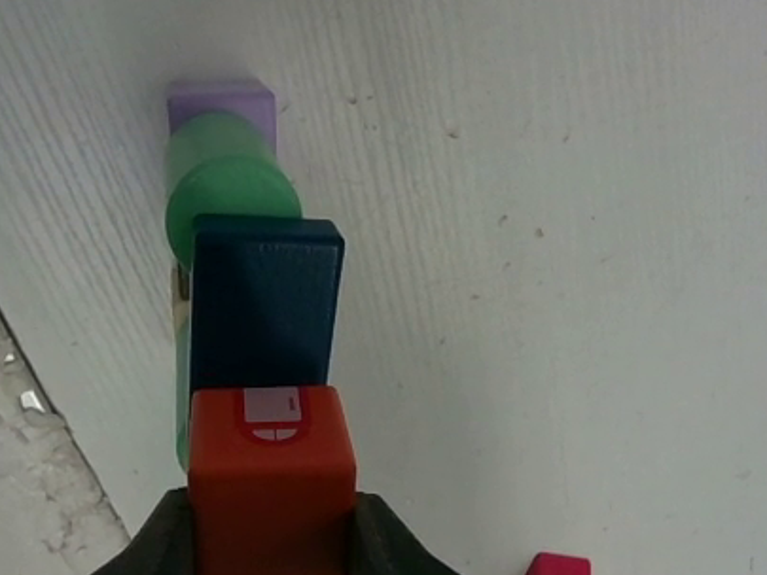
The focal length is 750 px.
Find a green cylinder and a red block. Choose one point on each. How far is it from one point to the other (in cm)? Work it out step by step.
Green cylinder: at (224, 169), depth ≈ 15.2 cm
Red block: at (269, 456), depth ≈ 13.5 cm
Difference across the image ≈ 5.8 cm
Depth difference = 15.2 − 13.5 = 1.7 cm
Distance = √(difference across the image² + depth difference²) = √(5.8² + 1.7²) = 6.0 cm
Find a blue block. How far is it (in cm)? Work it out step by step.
Location: (266, 273)
Opposite edges: (191, 303), (335, 307)
Apparent size = √((335 − 191)² + (307 − 303)²) = 144 px
Real size ≈ 2.9 cm
Depth = focal length × real size / apparent size = 750 × 2.9 / 144 = 15.1 cm
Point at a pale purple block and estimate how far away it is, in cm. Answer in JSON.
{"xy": [249, 101], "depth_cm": 20.3}
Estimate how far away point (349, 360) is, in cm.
27.8
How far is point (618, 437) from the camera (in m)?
0.317
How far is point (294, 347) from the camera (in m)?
0.158
